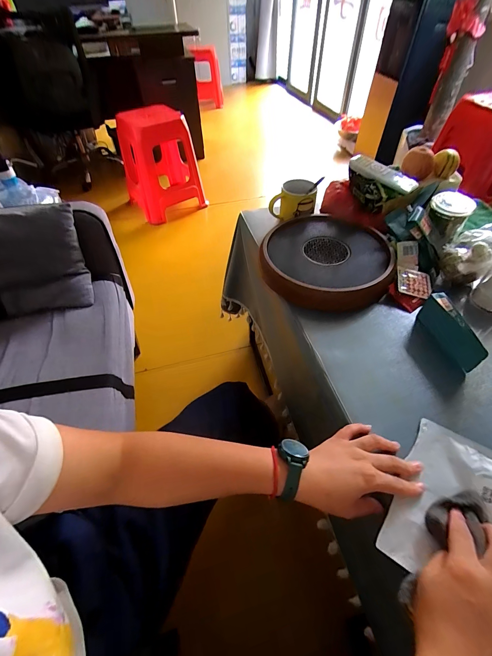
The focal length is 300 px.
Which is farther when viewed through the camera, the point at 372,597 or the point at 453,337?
the point at 372,597

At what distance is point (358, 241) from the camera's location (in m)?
0.627

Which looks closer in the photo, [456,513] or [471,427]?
[456,513]

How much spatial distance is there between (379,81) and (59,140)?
224.4 centimetres

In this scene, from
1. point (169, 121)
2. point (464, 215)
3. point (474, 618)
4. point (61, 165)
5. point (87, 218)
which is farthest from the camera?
point (61, 165)

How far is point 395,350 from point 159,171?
1.943m

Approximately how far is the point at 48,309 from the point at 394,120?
2.126 m

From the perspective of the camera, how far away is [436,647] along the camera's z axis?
9.50 inches

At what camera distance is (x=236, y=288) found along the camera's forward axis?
91.9 centimetres

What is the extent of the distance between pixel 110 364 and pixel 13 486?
546 millimetres

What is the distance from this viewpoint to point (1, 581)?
213 millimetres

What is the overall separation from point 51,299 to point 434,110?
6.380ft

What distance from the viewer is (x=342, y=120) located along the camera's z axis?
2320 millimetres

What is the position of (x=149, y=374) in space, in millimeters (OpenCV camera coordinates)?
(-368, 180, 1143)

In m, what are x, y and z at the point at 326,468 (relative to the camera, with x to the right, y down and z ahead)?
(0.091, 0.159, 0.337)

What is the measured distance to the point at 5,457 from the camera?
232 mm

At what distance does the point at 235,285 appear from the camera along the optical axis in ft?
3.003

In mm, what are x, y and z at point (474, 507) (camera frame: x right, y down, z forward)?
(255, 200, 333)

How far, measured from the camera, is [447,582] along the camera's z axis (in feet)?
0.879

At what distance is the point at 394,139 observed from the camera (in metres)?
1.846

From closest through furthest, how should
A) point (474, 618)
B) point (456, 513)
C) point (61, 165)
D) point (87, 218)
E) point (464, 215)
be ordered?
point (474, 618) → point (456, 513) → point (464, 215) → point (87, 218) → point (61, 165)

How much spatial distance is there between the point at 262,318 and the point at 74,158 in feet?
6.983

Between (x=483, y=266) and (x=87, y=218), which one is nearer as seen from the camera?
(x=483, y=266)
